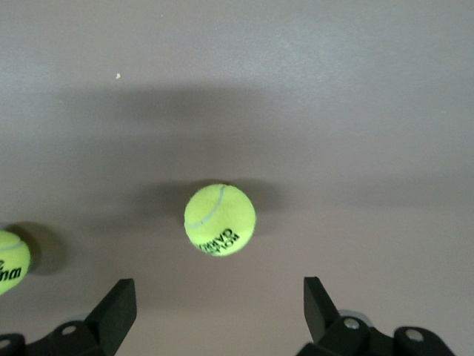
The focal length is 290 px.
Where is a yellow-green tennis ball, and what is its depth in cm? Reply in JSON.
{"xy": [219, 213], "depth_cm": 25.2}
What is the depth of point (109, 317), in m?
0.119
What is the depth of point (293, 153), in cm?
29.0
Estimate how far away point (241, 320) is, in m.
0.355
